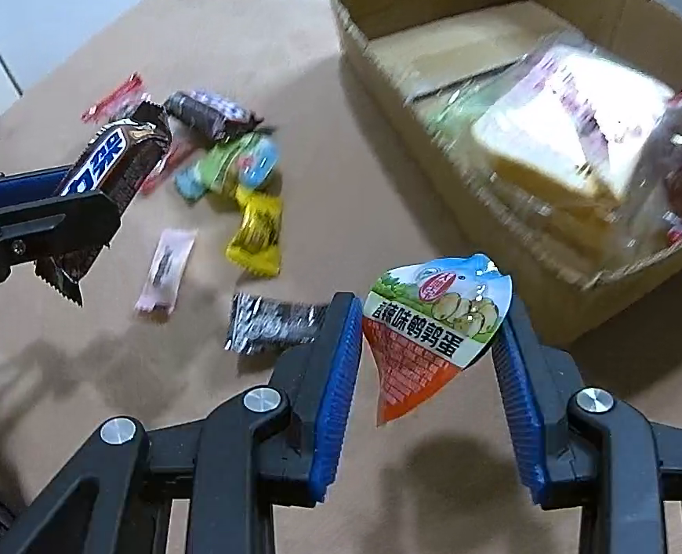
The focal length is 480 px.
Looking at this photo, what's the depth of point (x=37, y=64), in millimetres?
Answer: 397
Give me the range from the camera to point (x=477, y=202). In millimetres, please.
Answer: 166
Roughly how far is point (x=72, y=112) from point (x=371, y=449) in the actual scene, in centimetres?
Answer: 35.2
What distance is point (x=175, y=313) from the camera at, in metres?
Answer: 0.231
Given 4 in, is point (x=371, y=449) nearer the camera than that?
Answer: No
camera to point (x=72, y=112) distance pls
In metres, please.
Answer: 0.348
